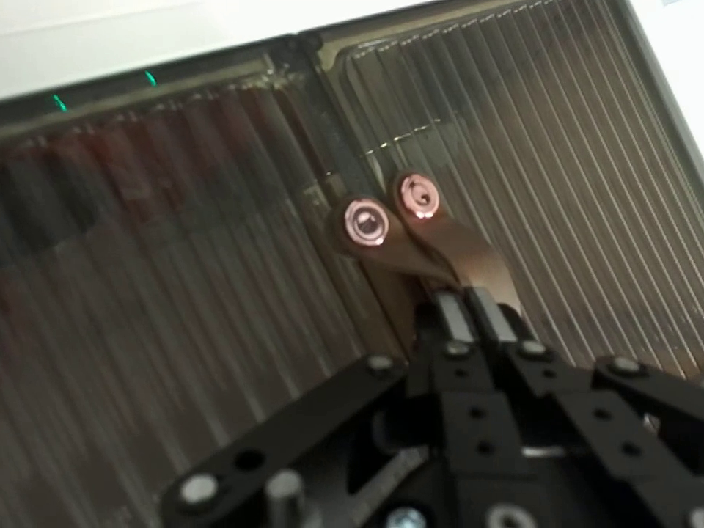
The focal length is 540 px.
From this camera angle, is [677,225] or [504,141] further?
[677,225]

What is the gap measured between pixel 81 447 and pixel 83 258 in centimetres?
4.7

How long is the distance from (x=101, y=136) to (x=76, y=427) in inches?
2.99

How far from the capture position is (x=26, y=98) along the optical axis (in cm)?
13.8

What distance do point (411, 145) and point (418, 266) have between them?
5.5 cm

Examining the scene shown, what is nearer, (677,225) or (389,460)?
(389,460)

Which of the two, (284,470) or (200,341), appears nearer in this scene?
(284,470)

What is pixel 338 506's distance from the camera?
0.342 feet

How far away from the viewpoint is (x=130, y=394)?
141 mm

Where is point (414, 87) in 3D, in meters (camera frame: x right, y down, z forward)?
(0.024, -0.067, 0.203)

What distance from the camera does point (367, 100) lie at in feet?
0.627

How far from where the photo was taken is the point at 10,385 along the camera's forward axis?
0.424 ft

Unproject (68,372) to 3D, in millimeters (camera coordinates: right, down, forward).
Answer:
(-70, 27, 135)

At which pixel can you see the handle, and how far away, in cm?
(396, 246), 16.8 cm

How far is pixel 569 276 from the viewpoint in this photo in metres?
0.222

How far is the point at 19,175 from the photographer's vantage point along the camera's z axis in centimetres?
13.7

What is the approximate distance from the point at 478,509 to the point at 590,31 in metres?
0.259

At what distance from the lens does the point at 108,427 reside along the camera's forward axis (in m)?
0.137
